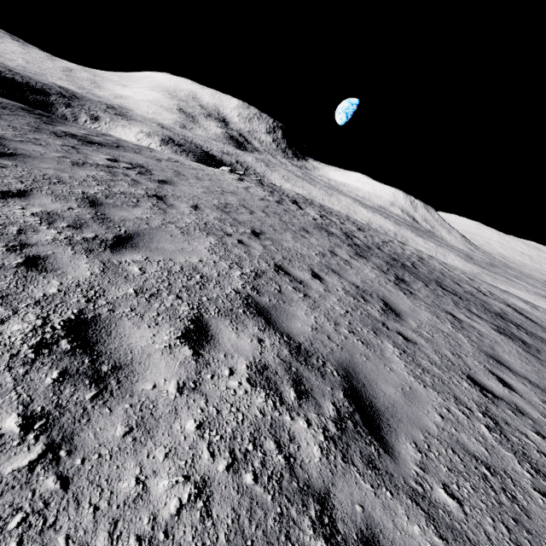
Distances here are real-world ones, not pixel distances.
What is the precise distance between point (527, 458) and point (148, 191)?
9022 mm

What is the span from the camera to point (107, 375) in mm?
2141

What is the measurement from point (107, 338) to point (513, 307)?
1890 centimetres

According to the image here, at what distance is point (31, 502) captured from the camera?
4.48 feet

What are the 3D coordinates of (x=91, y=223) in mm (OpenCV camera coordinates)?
(-2996, -811, 4512)

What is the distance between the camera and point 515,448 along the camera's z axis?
3.36 meters

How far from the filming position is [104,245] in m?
4.03

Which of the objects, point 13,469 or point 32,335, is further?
point 32,335

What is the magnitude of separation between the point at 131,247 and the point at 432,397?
16.0ft

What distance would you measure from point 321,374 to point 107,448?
215 cm

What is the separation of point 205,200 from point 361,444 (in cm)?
846

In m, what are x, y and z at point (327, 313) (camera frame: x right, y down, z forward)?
(0.96, 0.72, 4.82)

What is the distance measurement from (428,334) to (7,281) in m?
6.93

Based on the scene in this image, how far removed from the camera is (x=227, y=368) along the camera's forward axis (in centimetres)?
267

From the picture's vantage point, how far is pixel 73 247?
3.66 metres

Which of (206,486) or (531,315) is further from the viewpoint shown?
(531,315)

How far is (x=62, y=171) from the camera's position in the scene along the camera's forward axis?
6.29 m

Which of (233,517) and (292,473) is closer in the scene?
(233,517)

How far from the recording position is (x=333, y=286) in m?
6.41

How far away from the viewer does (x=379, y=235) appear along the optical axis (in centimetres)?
2248

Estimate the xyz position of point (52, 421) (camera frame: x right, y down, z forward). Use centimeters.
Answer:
(-139, 93, 172)

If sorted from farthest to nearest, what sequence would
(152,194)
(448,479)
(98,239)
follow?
(152,194)
(98,239)
(448,479)

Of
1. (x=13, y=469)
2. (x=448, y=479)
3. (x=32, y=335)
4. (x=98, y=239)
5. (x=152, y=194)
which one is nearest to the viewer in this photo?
(x=13, y=469)
